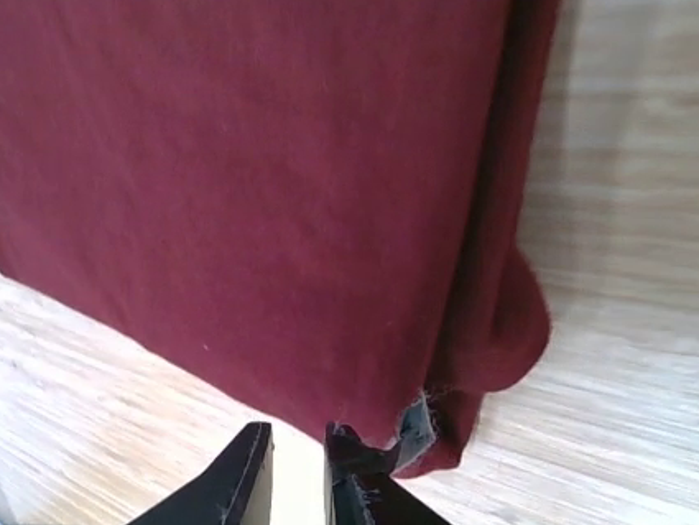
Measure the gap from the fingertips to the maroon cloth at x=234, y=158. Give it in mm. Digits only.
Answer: 74
